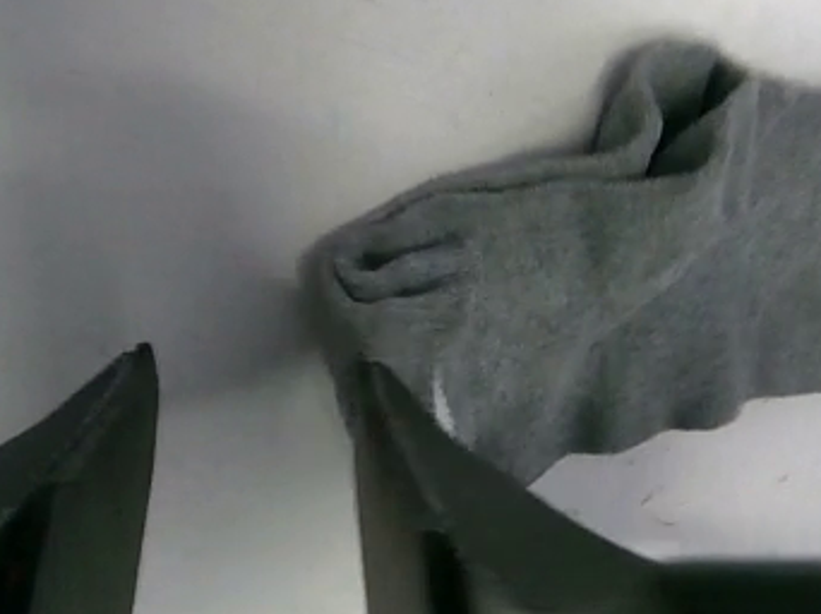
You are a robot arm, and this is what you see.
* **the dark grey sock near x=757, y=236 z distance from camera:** 8.6in
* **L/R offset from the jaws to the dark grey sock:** Right 4.5in
